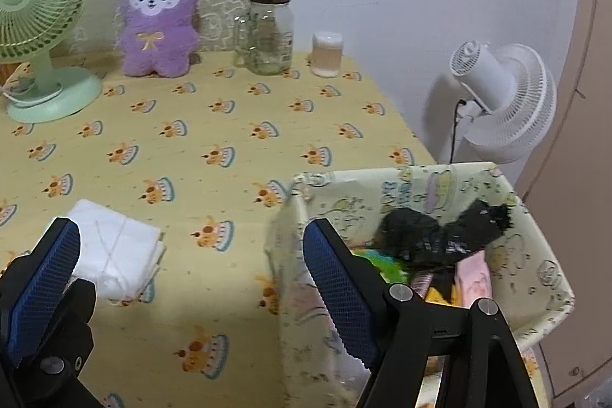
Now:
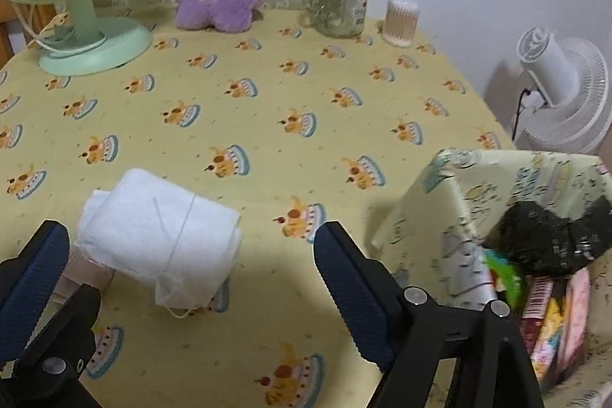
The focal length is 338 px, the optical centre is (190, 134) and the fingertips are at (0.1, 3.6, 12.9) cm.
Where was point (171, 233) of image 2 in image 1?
[108, 246]
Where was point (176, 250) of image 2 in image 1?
[111, 258]
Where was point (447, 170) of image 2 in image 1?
[296, 189]
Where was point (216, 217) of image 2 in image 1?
[143, 234]
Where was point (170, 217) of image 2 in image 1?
[108, 235]
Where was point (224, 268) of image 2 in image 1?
[149, 271]
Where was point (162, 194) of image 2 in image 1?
[102, 218]
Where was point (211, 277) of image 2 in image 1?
[139, 277]
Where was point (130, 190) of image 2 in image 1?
[78, 216]
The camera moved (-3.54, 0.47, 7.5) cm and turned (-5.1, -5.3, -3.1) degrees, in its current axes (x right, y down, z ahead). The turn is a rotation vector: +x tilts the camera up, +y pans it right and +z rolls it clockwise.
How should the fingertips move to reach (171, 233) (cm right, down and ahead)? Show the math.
In image 1: (108, 246)
Lens distortion: too large to triangulate
Estimated depth ≈ 19.5 cm
Right of the camera ≈ -1.1 cm
Down from the camera ≈ 5.9 cm
Offset = (right, down, depth) − fingertips = (-1.1, 5.9, 19.5) − (0.1, 3.6, 12.9) = (-1.2, 2.3, 6.6) cm
Between the fingers? no
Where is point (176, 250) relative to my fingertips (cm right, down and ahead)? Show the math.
In image 1: (111, 258)
Lens distortion: too large to triangulate
Estimated depth ≈ 18.7 cm
Right of the camera ≈ -0.8 cm
Down from the camera ≈ 6.8 cm
Offset = (right, down, depth) − fingertips = (-0.8, 6.8, 18.7) − (0.1, 3.6, 12.9) = (-0.9, 3.2, 5.8) cm
Between the fingers? no
